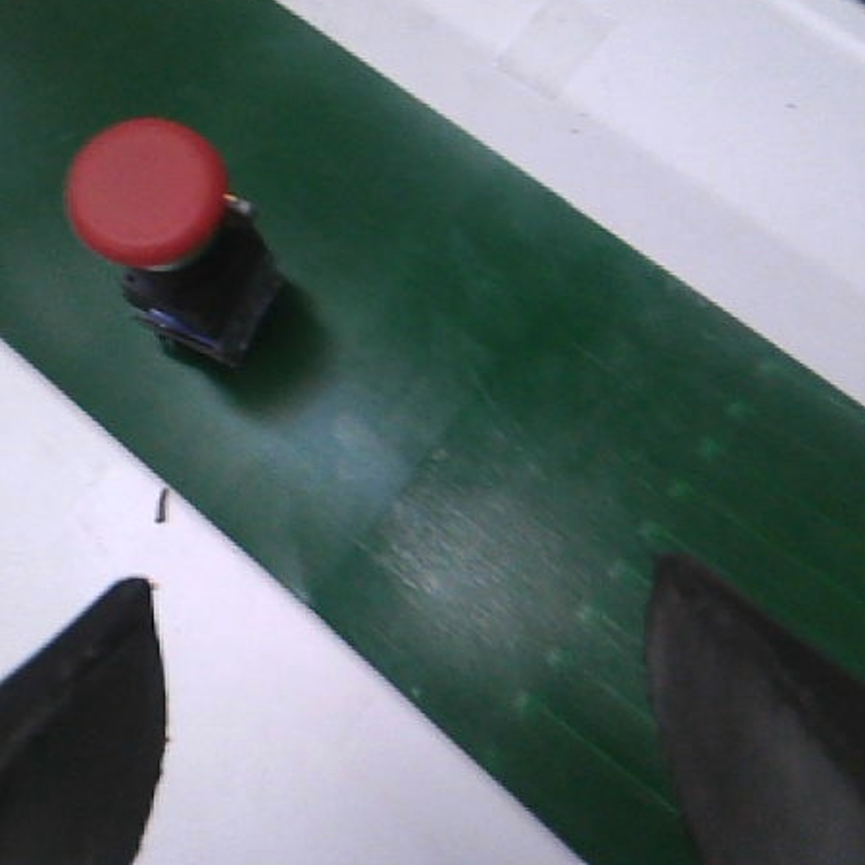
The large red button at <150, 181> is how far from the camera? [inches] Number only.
9.0
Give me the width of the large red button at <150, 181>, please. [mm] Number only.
38
